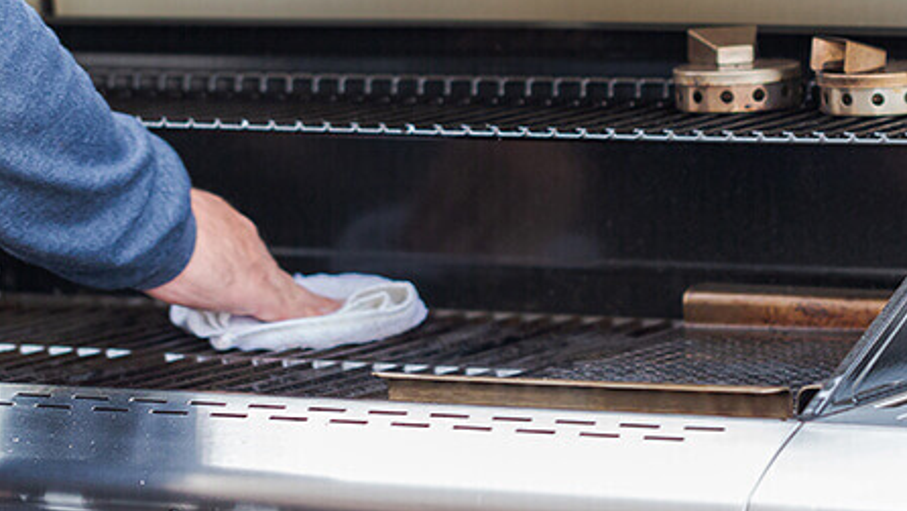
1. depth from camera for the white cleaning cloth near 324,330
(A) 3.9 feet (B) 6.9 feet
(B) 6.9 feet
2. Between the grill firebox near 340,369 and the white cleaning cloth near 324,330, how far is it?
0.3 feet
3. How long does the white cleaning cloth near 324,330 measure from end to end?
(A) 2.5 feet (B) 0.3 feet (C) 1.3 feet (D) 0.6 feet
(D) 0.6 feet
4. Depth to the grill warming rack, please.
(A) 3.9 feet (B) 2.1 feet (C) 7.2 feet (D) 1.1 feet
(C) 7.2 feet
